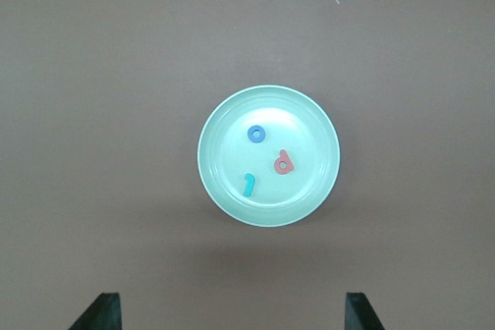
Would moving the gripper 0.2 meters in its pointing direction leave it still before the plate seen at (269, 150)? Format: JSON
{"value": true}

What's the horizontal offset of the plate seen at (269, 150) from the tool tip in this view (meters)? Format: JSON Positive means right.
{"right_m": 0.026}

